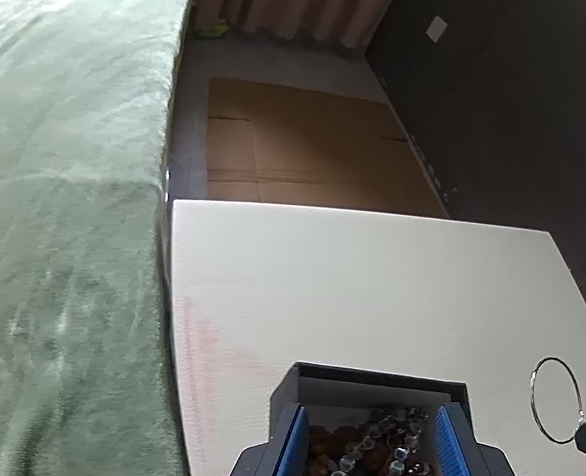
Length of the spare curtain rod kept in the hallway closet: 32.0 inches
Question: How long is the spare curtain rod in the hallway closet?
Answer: The spare curtain rod is 32.0 inches long.

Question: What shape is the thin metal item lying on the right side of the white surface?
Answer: It is a round ring or hoop shape.

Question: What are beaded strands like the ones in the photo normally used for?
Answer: Wearing as jewelry

Question: The black jewelry box at x=304, y=379 is how far from the camera?
Answer: about 18.6 cm

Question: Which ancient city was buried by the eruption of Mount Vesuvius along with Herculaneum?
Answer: Pompeii

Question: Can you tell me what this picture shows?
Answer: A gripper is over a dark open box of beads on a white tabletop, with a fuzzy green cover on the left and flattened cardboard on the floor behind.

Question: How far back from the lens is the white table at x=367, y=283?
Answer: about 30.1 cm

